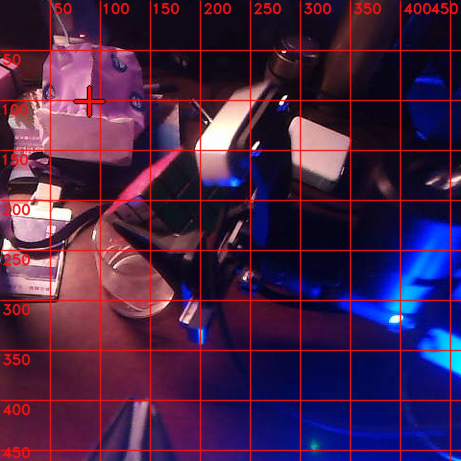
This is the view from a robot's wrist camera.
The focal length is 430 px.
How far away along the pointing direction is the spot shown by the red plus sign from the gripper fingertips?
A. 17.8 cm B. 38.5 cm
B
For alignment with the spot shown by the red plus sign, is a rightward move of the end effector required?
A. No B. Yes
A
